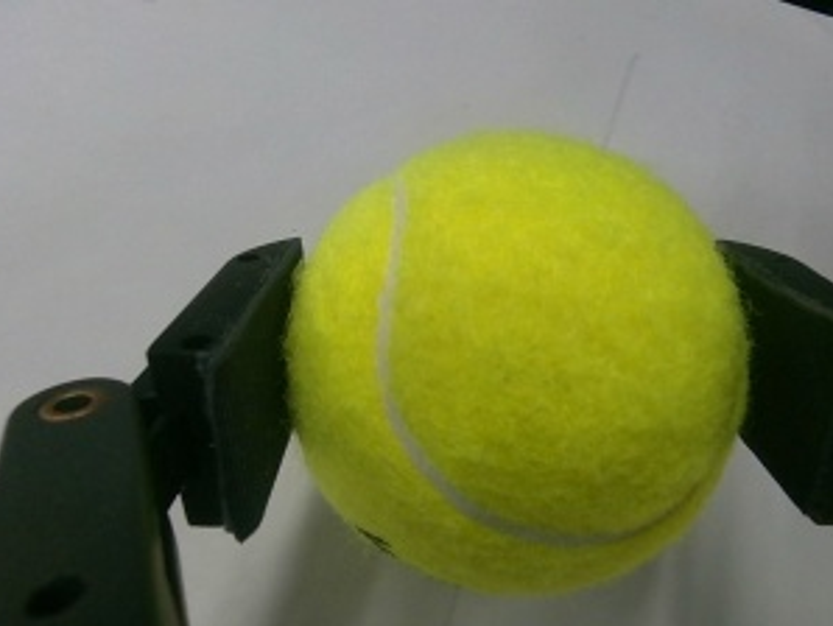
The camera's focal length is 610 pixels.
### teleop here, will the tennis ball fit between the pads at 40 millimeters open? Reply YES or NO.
NO

